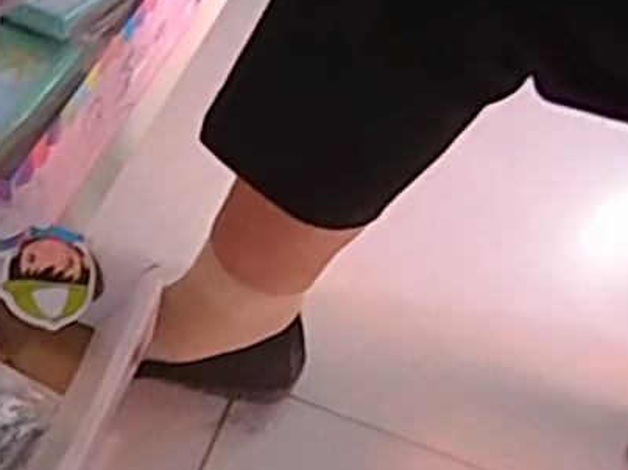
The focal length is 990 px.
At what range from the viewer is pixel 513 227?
0.888m

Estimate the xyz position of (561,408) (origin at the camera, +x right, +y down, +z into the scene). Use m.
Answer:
(0.180, 0.132, 0.792)

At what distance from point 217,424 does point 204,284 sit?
0.110 meters

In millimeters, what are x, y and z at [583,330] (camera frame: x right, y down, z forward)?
(208, 79, 852)

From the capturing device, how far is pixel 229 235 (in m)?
0.615

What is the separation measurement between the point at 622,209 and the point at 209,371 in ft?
1.340

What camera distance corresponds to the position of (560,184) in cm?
90.9

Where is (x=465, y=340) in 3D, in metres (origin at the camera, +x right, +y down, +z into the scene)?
(0.115, 0.085, 0.821)

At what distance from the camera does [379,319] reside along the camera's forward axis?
805mm

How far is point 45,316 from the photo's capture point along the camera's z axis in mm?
481

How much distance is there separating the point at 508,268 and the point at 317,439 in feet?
0.801

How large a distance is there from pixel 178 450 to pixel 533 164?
41.0 centimetres

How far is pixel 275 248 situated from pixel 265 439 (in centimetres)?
16.9

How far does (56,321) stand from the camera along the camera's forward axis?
481 mm

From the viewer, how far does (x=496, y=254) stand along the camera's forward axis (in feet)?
2.865

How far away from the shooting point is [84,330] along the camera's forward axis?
0.514 m

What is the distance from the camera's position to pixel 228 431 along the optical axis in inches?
27.65
